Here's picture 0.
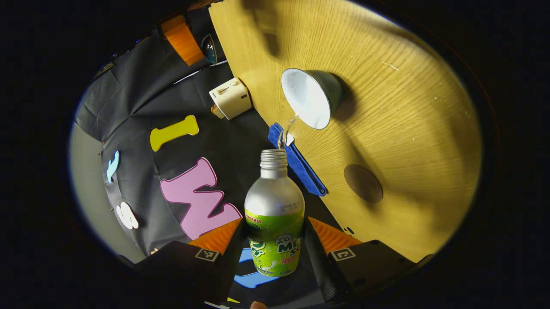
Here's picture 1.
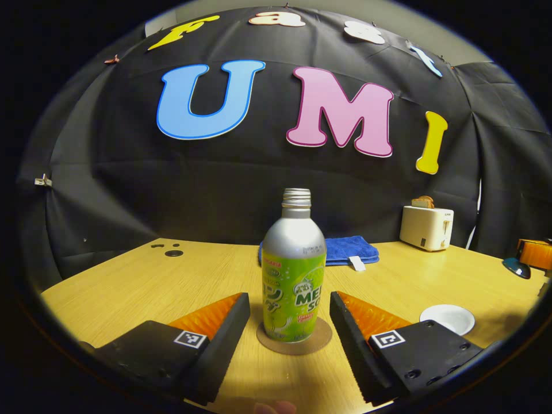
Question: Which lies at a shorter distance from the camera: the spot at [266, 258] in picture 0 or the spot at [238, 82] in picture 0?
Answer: Of the spot at [266, 258] in picture 0 and the spot at [238, 82] in picture 0, the lower depth value goes to the spot at [266, 258] in picture 0.

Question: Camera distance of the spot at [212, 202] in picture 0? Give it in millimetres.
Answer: The distance from the camera to the spot at [212, 202] in picture 0 is 466 millimeters.

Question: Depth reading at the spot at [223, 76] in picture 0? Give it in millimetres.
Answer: Measured from the camera, the spot at [223, 76] in picture 0 is 527 millimeters away.

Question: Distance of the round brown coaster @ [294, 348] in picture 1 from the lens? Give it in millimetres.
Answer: The distance from the camera to the round brown coaster @ [294, 348] in picture 1 comes out to 143 millimeters.

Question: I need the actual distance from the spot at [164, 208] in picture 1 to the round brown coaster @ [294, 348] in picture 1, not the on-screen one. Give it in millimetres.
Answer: The distance of the spot at [164, 208] in picture 1 from the round brown coaster @ [294, 348] in picture 1 is about 520 millimeters.

